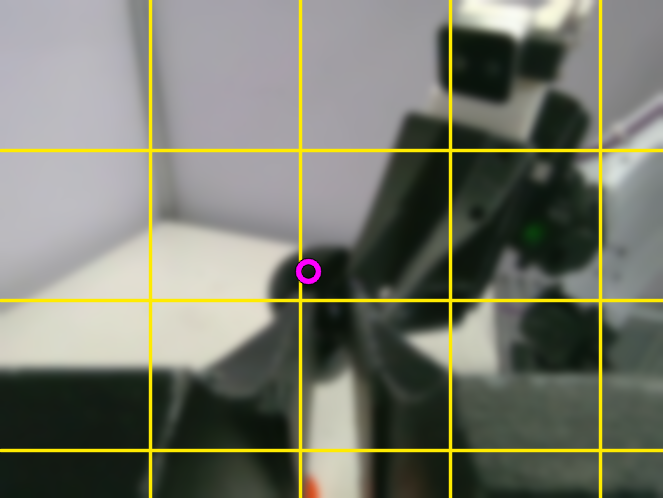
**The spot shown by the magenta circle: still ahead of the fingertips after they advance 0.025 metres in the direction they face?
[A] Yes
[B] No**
B

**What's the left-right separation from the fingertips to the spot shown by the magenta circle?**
0.009 metres left.

